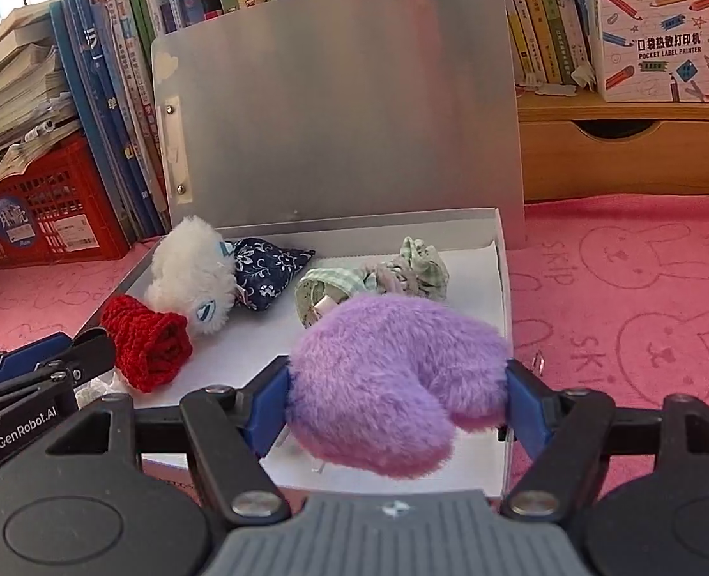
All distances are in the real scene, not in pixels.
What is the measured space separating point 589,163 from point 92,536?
1.279 feet

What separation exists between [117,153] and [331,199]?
235mm

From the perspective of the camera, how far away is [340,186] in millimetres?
380

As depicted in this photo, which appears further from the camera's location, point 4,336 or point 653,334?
point 4,336

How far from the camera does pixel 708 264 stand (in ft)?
0.901

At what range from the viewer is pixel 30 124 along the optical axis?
1.230 feet

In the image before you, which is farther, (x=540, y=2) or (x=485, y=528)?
(x=540, y=2)

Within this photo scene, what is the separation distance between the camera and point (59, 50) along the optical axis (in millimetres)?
353

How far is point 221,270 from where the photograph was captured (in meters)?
0.316

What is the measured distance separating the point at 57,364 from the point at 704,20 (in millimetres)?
475

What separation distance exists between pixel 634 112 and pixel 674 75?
0.162 ft

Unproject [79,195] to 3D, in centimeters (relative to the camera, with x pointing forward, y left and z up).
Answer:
(44.1, 29.6, 9.2)

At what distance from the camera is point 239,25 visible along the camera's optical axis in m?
0.345

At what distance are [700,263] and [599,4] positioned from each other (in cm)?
20.8

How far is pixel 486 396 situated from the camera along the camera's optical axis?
0.385ft

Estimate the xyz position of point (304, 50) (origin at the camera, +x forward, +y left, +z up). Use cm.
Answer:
(34.2, 4.2, 18.7)

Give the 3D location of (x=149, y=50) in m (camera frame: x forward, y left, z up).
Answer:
(0.384, 0.201, 0.220)

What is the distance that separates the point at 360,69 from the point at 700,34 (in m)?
0.276

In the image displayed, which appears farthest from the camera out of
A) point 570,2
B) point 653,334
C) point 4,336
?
point 4,336

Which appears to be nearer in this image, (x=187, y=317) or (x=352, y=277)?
(x=352, y=277)

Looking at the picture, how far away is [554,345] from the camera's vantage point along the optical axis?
0.260 m

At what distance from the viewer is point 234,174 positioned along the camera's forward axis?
1.301 feet

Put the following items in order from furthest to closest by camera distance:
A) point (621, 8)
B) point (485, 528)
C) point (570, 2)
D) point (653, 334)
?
point (570, 2) > point (621, 8) > point (653, 334) > point (485, 528)
